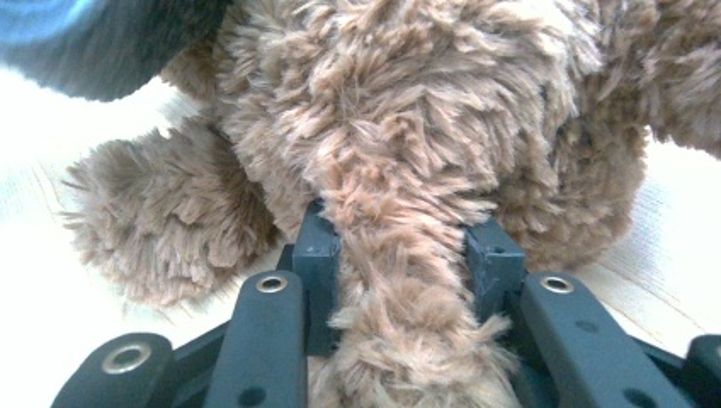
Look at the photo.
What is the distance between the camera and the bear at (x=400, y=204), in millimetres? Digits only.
81
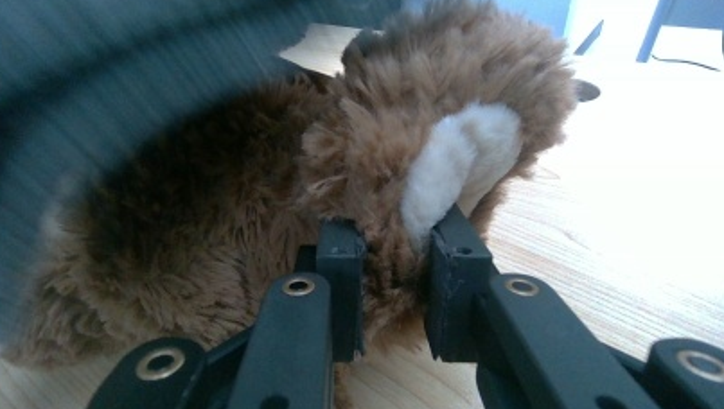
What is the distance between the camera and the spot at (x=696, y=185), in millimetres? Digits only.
239
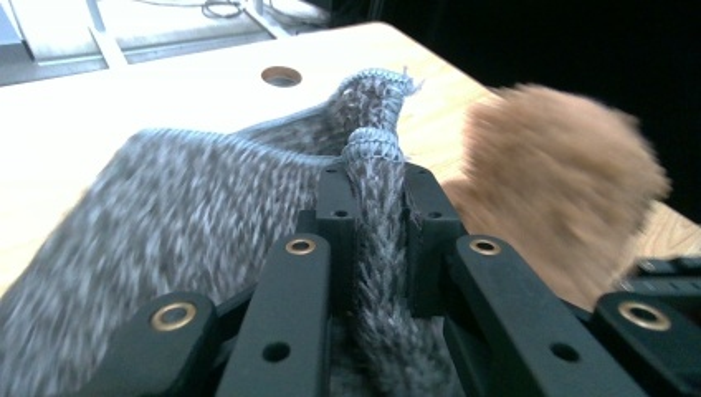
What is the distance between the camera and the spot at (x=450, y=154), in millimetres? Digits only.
391
